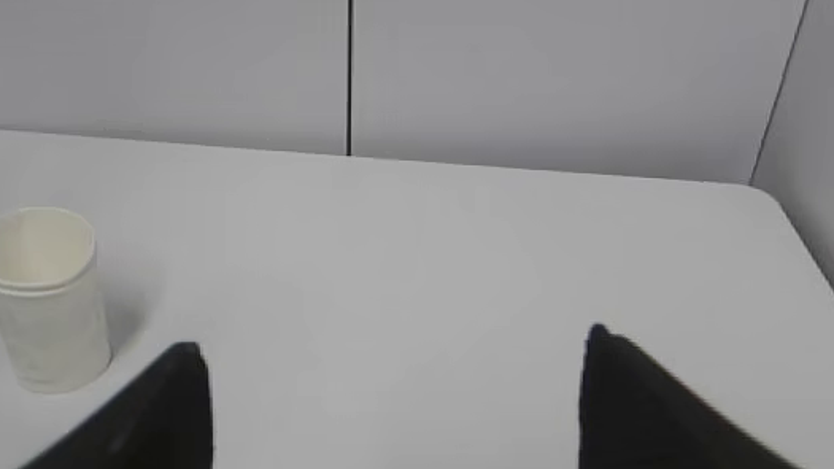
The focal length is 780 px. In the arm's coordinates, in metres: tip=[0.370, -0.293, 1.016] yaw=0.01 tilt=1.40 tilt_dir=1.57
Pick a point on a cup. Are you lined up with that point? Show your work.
Cup: pixel (42, 293)
Where the gripper would land if it went straight down: below the picture
Error right in the picture ~ -0.172 m
Error up in the picture ~ 0.241 m
Picture right, in the arm's axes = (cos(yaw), sin(yaw)) = (cos(0.01), sin(0.01)) = (1.000, 0.010)
Picture up, in the arm's axes = (-sin(yaw), cos(yaw)) = (-0.010, 1.000)
Move = error right * picture right + error up * picture up = -0.172 * (1.000, 0.010) + 0.241 * (-0.010, 1.000) = (-0.174, 0.239) m
New position = tip + move = (0.370, -0.293) + (-0.174, 0.239) = (0.196, -0.054) m
Distance to move = sqrt((-0.174)**2 + 0.239**2) = 0.296 m
Lined up (within 0.02 m)? 0.296 >= 0.02, so no
